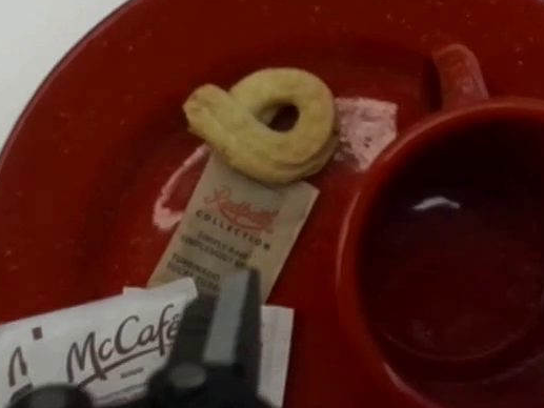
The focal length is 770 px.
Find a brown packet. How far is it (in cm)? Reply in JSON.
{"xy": [244, 217], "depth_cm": 28.5}
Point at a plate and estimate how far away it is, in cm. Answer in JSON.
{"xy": [338, 6], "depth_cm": 27.4}
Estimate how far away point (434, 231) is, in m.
0.281
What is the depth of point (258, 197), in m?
0.284
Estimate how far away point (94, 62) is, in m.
0.276
